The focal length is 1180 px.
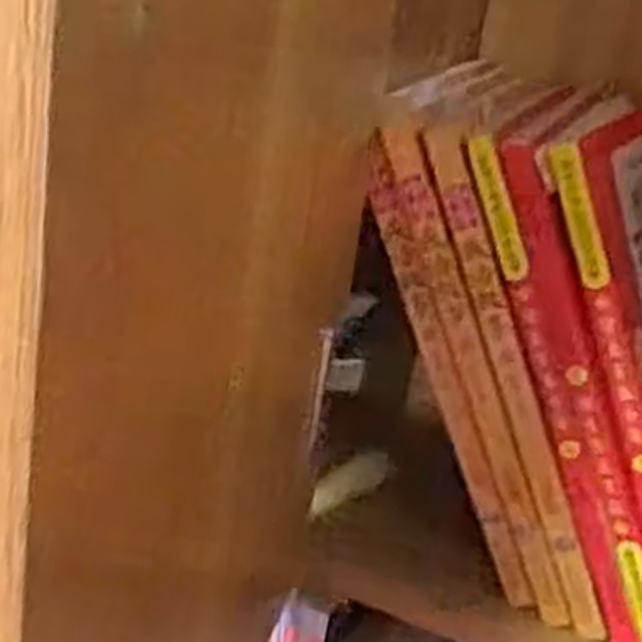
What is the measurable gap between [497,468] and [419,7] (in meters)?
0.206

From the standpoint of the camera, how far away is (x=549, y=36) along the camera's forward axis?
0.563 meters

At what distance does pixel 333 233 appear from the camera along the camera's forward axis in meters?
0.387

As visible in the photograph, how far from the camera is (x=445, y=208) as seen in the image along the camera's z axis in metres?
0.444

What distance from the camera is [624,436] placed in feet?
1.459

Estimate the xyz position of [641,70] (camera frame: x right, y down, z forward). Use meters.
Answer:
(0.140, -0.111, 0.556)

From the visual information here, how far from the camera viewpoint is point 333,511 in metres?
0.548

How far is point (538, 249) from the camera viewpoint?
0.439m

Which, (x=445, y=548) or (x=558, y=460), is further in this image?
(x=445, y=548)

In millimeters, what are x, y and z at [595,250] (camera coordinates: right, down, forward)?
(95, -24, 432)

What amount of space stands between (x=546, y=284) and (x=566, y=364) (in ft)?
0.100

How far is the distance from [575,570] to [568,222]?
13.6cm

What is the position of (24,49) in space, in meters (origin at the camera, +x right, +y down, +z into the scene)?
(-0.038, -0.035, 0.150)

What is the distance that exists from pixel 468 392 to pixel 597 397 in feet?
0.155

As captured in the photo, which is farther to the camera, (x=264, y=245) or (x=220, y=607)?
(x=220, y=607)

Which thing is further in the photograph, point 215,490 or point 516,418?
point 516,418

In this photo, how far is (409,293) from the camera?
18.16 inches

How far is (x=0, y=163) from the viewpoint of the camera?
0.156 meters

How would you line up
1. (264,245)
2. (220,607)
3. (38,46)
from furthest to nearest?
(220,607) > (264,245) > (38,46)

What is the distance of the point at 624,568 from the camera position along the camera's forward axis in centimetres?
45.8

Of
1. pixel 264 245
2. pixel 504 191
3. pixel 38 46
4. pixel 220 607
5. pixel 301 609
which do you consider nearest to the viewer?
pixel 38 46

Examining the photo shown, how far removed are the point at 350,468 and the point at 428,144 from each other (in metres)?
0.194

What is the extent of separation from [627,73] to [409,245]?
0.168 metres
